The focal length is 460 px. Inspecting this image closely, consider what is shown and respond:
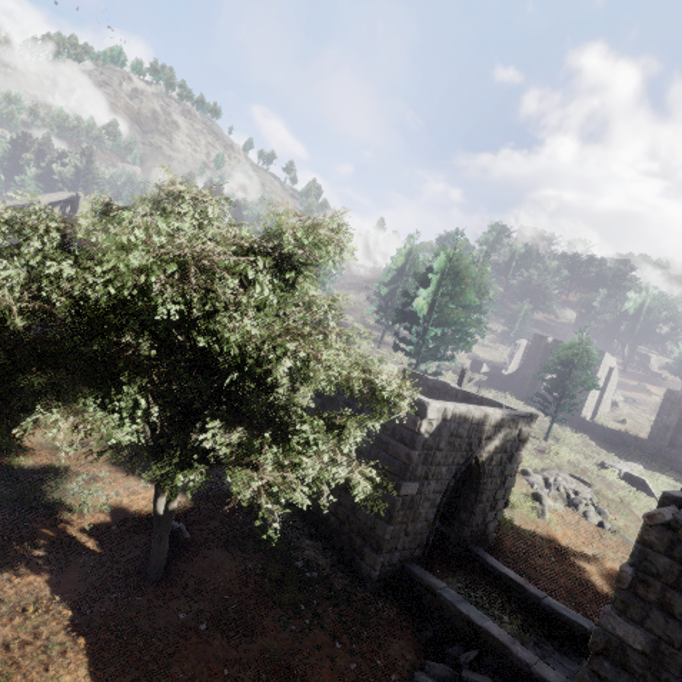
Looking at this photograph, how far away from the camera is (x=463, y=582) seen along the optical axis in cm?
1353

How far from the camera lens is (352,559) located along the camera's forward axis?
1233 cm

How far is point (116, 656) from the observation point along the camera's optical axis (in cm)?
751

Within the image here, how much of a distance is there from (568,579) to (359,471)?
496 inches

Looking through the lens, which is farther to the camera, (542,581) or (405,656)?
(542,581)

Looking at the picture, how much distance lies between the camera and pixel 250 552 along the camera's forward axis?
1134cm

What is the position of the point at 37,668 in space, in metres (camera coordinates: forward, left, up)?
(6.93, 5.02, -5.42)

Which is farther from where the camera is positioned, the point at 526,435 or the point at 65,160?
the point at 65,160

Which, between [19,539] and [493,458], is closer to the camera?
[19,539]

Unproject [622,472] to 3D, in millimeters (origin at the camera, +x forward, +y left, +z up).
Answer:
(30079, -17626, -8387)

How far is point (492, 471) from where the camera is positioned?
1451cm

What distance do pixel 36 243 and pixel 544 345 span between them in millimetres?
43172

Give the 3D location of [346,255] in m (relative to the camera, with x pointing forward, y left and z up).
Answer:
(7.65, -0.06, 1.40)

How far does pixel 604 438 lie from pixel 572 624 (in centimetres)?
3156

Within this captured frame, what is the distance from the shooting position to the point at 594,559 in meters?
17.9

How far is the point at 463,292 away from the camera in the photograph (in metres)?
28.3

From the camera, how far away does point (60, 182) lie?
227 feet

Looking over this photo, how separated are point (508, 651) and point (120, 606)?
8375 millimetres

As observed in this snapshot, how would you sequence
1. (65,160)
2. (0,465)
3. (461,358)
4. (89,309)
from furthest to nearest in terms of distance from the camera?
(65,160)
(461,358)
(0,465)
(89,309)

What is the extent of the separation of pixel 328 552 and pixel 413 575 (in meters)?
2.37

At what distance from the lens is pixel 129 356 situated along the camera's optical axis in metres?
7.13

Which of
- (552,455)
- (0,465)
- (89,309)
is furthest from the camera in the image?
(552,455)

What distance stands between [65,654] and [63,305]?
19.7ft
